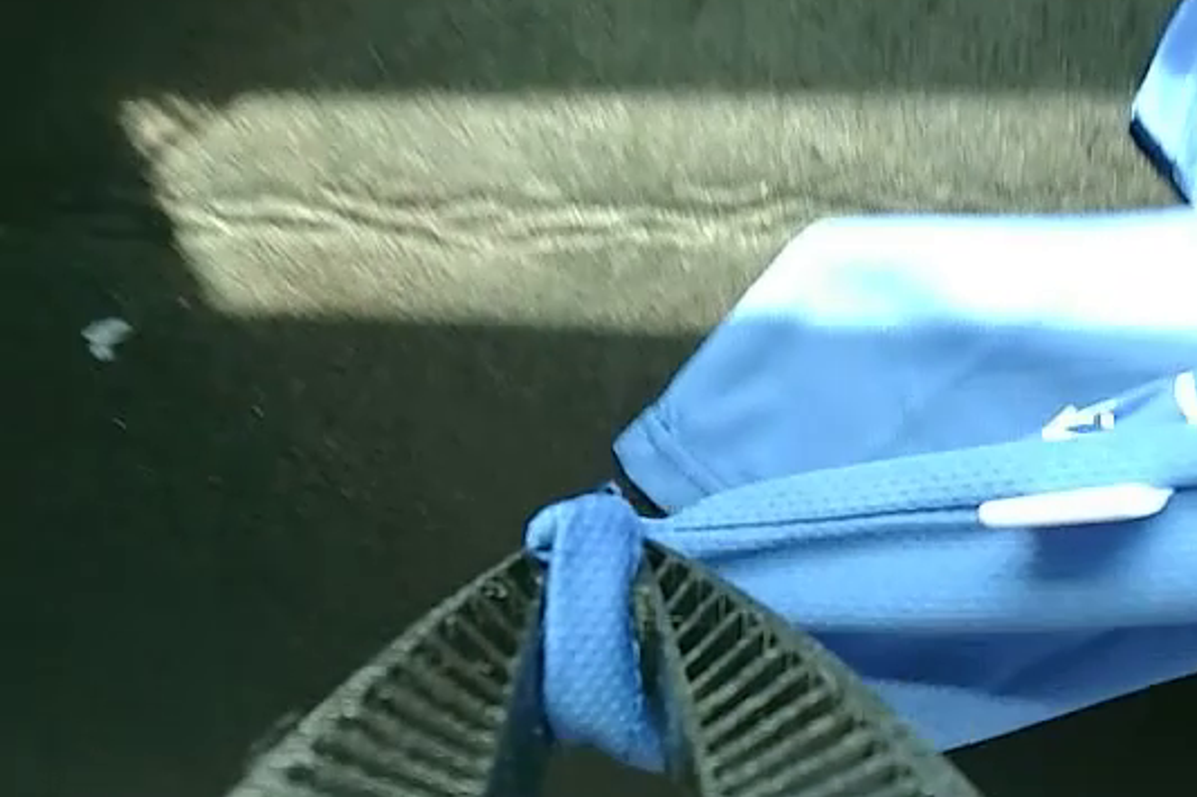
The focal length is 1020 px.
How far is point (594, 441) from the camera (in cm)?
30.5
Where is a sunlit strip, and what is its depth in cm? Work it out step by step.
Position in the image: (564, 209)
Opposite edges: (645, 90), (645, 333)
Size in the image = 333 − 90 = 243 px
Actual size ≈ 7.0 cm
Distance = focal length × actual size ÷ size in the image = 1020 × 7.0 ÷ 243 = 29.4 cm
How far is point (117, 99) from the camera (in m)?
0.320
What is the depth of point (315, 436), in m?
0.317
